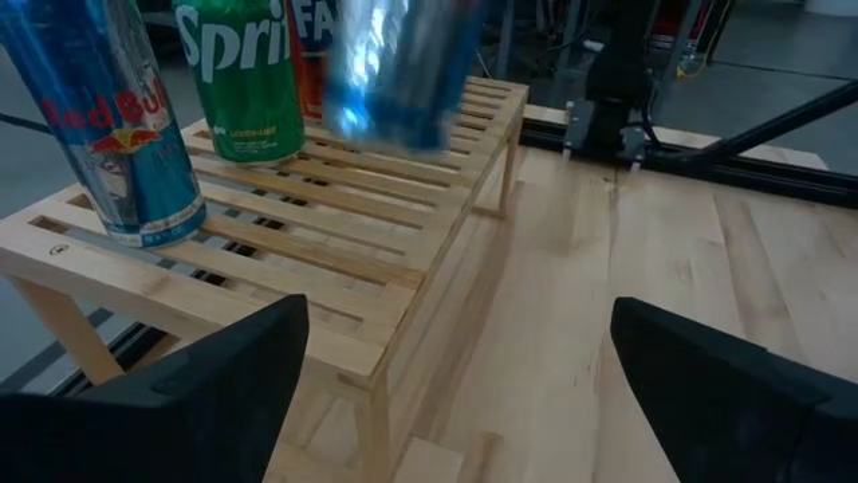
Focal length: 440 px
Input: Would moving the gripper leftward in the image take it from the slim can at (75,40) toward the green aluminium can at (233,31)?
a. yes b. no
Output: b. no
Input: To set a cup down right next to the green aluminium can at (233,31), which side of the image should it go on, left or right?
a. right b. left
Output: b. left
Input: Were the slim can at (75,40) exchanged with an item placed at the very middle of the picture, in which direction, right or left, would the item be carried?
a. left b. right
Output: a. left
